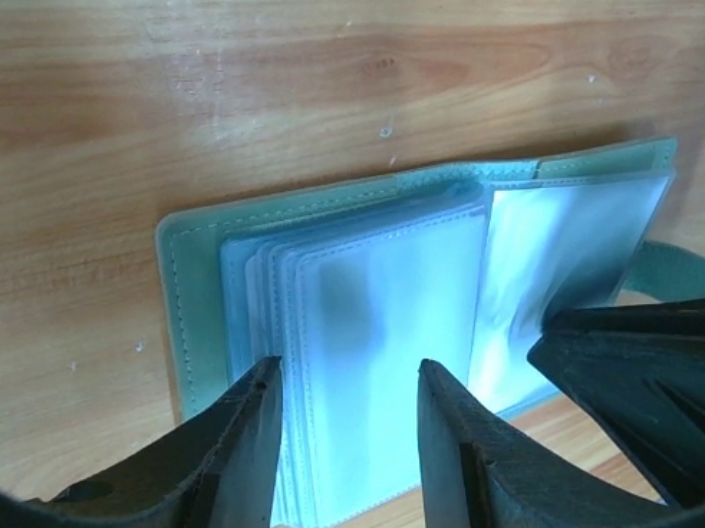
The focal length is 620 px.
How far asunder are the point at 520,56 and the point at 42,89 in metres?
0.112

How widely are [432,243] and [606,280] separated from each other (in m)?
0.085

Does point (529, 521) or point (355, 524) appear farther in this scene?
point (355, 524)

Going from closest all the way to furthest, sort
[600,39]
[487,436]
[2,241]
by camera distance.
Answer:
[487,436] → [2,241] → [600,39]

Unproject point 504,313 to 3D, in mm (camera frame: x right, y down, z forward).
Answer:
(46, 15, 188)

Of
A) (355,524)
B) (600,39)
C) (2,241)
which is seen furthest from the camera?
(355,524)

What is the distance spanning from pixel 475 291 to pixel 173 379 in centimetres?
8.3

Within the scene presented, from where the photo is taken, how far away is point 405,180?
157mm

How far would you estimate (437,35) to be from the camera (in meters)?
0.146

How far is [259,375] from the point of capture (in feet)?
0.423

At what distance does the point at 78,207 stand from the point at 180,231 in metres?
0.021

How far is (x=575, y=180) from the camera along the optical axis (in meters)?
0.173

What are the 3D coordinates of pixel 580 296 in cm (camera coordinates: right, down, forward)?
(7.6, 1.1, 20.5)

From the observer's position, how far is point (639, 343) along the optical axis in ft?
0.583

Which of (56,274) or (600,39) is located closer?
(56,274)

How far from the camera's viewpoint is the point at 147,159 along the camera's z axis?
0.124 meters

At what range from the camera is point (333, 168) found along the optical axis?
0.147 metres

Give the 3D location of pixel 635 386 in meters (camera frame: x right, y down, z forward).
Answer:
(0.085, 0.037, 0.183)

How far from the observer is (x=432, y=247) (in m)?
0.154

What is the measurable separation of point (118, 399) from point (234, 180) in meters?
0.059

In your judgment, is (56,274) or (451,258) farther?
(451,258)

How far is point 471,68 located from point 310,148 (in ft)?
0.152

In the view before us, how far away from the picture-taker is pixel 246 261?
13.9cm
